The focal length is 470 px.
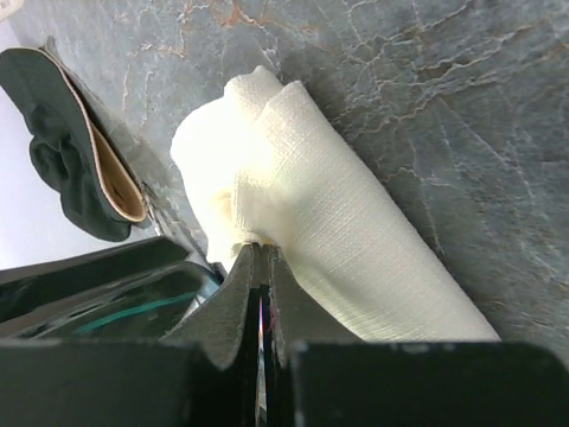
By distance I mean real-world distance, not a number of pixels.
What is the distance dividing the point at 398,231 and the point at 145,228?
0.354 metres

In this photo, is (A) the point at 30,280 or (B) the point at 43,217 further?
(B) the point at 43,217

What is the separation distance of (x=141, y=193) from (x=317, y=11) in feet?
0.911

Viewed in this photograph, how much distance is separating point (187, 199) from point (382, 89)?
0.190 metres

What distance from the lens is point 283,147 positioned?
120 mm

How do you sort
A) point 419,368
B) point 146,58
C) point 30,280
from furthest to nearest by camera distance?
point 146,58, point 30,280, point 419,368

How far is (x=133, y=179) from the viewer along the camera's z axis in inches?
14.50

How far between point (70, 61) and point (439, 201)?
33.2 cm

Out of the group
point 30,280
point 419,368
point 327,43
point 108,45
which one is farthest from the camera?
point 108,45

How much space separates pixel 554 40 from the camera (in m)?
0.075

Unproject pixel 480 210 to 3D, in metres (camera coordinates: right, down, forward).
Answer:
(0.044, -0.001, 0.106)

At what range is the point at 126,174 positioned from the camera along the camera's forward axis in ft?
1.210

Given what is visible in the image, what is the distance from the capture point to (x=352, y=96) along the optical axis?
0.393ft

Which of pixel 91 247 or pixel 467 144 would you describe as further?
pixel 91 247

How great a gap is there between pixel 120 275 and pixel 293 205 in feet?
0.277

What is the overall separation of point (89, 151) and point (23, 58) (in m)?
0.140

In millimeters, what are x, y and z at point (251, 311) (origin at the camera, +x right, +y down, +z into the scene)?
(-7, 20, 94)

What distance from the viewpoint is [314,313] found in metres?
0.091

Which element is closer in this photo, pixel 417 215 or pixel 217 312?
pixel 217 312

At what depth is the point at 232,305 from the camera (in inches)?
3.75

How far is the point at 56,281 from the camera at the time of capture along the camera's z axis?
165mm

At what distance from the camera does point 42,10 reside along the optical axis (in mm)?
341

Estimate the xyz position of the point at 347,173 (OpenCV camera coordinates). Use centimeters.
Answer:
(1.6, -1.0, 12.0)
